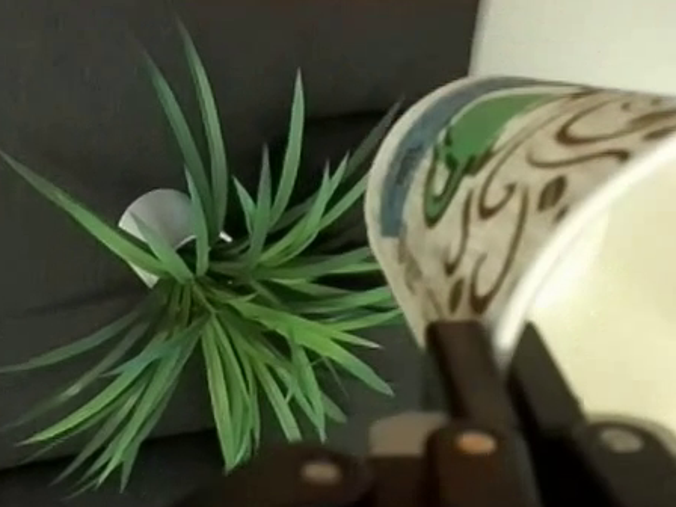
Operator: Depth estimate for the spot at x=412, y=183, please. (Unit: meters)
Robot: 0.225 m
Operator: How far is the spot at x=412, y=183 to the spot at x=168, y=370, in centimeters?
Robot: 94.6 cm
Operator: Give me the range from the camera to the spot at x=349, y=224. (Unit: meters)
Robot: 1.187 m
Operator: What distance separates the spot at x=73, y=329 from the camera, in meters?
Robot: 1.288 m
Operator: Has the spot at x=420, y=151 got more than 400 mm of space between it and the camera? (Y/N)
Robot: N
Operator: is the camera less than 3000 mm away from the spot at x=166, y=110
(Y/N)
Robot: Y
